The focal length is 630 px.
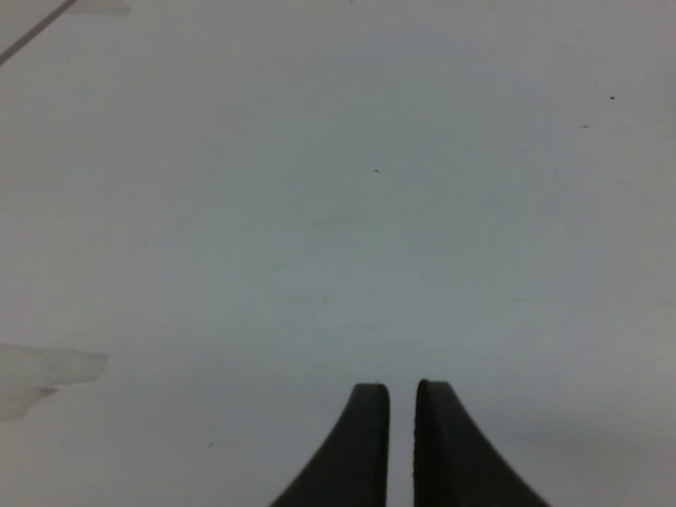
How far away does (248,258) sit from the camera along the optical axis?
0.308 meters

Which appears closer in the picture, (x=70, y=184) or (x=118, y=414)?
(x=118, y=414)

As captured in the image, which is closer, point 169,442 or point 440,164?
point 169,442

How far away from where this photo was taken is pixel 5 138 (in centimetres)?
38.3

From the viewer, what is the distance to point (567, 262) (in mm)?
306

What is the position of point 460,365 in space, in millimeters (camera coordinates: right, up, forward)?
(51, -46, 260)

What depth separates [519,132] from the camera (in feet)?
1.292

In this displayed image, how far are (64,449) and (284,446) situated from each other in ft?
0.257

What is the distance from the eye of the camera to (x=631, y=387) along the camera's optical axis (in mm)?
251

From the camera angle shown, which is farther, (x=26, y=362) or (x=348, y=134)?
(x=348, y=134)

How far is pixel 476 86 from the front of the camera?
1.430 feet

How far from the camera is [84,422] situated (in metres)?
0.243

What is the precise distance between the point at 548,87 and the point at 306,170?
0.192 metres

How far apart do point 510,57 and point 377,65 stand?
10.1 cm

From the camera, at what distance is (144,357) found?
26.5 centimetres

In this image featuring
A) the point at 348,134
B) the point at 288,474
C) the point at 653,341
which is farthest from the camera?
the point at 348,134

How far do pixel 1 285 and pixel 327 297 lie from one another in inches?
5.74

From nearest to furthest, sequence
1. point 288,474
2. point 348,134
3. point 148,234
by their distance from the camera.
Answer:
1. point 288,474
2. point 148,234
3. point 348,134

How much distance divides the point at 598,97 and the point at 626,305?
0.649ft

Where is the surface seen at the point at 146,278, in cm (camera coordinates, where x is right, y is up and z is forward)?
(-8.7, -1.2, 29.8)

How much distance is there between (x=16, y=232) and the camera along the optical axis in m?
0.322

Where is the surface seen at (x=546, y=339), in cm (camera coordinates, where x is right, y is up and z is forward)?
(9.0, -3.7, 27.0)

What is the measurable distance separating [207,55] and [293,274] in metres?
0.237
